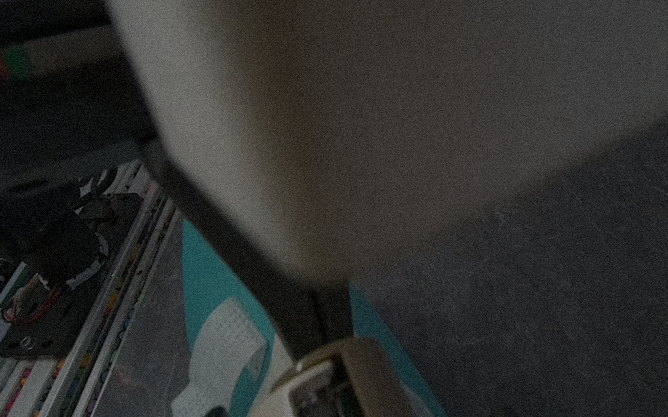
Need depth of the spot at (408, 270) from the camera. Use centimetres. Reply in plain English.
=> The distance between the lens and the spot at (408, 270) is 39.2 cm.
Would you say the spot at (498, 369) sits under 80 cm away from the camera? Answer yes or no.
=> Yes.
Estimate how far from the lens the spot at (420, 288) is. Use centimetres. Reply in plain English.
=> The camera is separated from the spot at (420, 288) by 37.8 cm.
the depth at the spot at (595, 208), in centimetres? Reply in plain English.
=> The estimated depth of the spot at (595, 208) from the camera is 40.3 cm.
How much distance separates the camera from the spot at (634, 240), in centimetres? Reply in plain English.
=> From where the picture was taken, the spot at (634, 240) is about 37.2 cm away.
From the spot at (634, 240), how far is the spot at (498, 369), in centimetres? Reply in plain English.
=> The distance of the spot at (634, 240) from the spot at (498, 369) is about 19.5 cm.
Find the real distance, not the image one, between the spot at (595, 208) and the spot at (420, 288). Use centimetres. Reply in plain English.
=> The estimated distance from the spot at (420, 288) to the spot at (595, 208) is 21.2 cm.
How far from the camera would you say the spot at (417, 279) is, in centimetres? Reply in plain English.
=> The spot at (417, 279) sits 38.6 cm from the camera.
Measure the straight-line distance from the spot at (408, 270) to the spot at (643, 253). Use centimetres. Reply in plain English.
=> The distance from the spot at (408, 270) to the spot at (643, 253) is 22.9 cm.
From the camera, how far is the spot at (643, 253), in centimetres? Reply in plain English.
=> The picture puts the spot at (643, 253) at a depth of 36.2 cm.
